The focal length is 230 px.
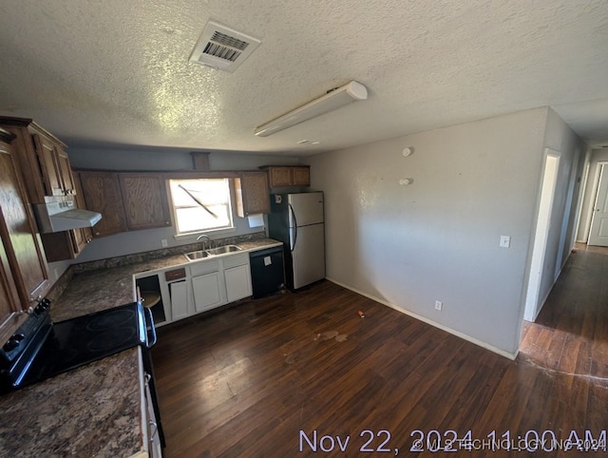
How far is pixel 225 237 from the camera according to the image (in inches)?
156

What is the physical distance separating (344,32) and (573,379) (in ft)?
10.8

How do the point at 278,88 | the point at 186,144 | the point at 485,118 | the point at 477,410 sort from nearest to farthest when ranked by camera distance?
the point at 278,88, the point at 477,410, the point at 485,118, the point at 186,144

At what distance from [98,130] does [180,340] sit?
2.42 meters

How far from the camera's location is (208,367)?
2.41 m

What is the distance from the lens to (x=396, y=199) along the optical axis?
10.2ft

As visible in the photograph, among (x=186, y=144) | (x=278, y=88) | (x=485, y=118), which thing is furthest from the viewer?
(x=186, y=144)

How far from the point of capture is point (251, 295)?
3770 mm

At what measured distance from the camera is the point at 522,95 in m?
1.63

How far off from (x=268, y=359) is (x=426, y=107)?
110 inches

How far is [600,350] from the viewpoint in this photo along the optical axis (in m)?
2.38

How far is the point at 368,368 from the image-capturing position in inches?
91.0

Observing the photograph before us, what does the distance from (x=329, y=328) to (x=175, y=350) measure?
6.07ft

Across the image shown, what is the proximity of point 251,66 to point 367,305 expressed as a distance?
3304 mm

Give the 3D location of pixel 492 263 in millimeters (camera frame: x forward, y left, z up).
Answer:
(2357, -1922, -353)

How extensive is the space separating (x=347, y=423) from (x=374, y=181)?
2.77 m

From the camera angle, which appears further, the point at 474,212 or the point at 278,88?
the point at 474,212

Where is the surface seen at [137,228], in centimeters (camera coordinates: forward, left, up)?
(303, 218, 1)

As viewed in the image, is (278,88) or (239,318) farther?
(239,318)

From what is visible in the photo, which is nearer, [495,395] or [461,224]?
[495,395]

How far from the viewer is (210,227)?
12.7 ft

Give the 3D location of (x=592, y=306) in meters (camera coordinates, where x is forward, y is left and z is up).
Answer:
(3.16, -3.94, -1.06)

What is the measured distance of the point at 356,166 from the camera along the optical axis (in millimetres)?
3562
